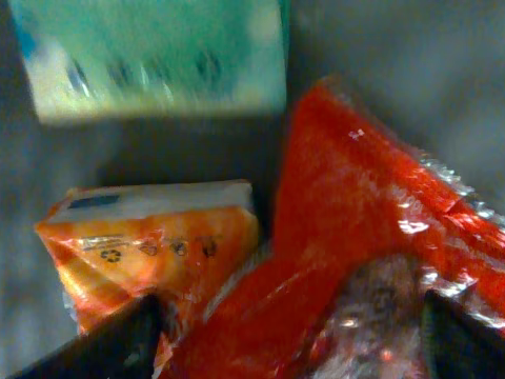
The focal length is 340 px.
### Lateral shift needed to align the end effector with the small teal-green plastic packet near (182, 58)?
Left by 21 mm.

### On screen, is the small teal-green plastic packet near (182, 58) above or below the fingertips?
Above.

